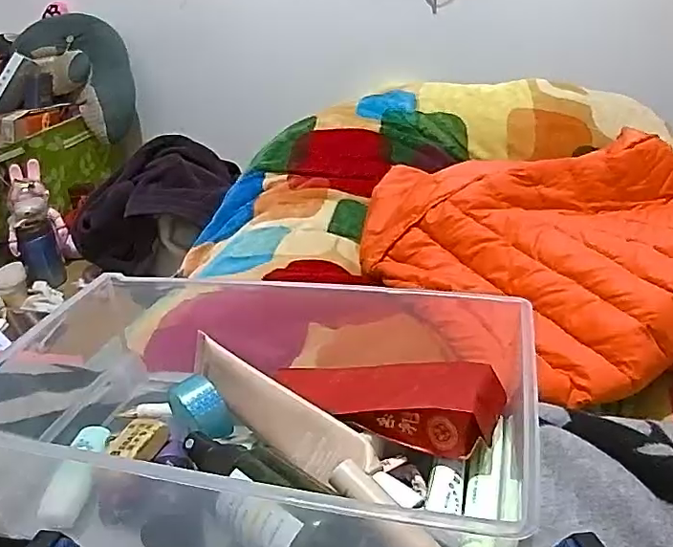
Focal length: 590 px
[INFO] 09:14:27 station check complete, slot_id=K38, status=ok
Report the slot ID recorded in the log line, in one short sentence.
The slot ID is K38.
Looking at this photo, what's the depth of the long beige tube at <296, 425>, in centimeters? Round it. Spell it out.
Twenty-seven centimetres.
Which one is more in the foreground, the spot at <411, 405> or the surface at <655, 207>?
The spot at <411, 405>.
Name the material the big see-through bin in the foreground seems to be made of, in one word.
Plastic
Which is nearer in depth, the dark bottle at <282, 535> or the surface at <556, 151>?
The dark bottle at <282, 535>.
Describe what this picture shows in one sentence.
A clear bin holding tubes, bottles, a roll of blue tape and a red package sits in front of a colourful blanket and a puffy orange quilted item, with a dark garment and assorted clutter to the left.
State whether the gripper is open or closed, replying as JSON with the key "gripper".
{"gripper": "open"}
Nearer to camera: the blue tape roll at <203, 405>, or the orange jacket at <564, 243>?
The blue tape roll.
